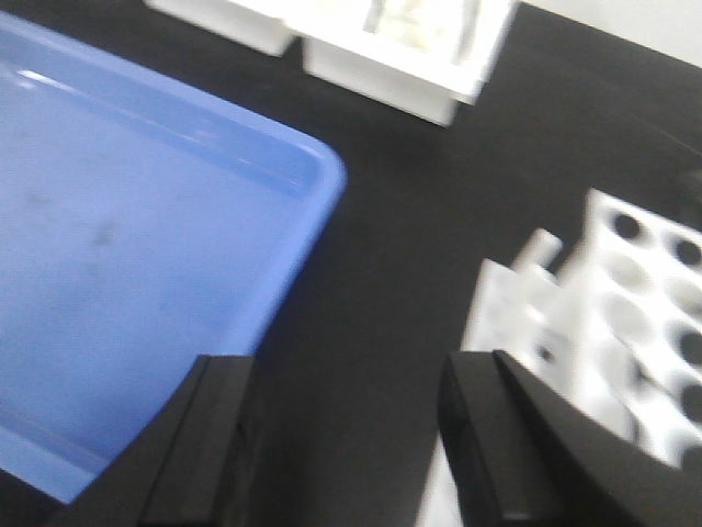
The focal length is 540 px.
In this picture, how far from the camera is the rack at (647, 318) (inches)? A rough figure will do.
11 in

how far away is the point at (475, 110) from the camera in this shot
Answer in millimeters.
504 mm

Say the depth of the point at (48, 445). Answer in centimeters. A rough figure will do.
26 cm

